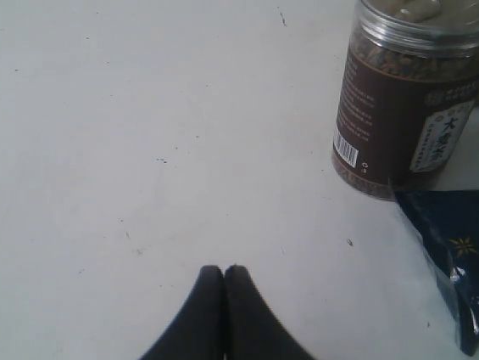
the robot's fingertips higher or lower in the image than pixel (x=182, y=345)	Higher
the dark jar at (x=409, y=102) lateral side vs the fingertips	Right
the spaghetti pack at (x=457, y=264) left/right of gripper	Right
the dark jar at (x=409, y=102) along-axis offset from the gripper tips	116 mm
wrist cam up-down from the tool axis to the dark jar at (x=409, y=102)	Up: 36 mm
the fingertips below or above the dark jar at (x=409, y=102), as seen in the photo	Below
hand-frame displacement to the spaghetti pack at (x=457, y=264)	Right: 119 mm, down: 40 mm, forward: 83 mm
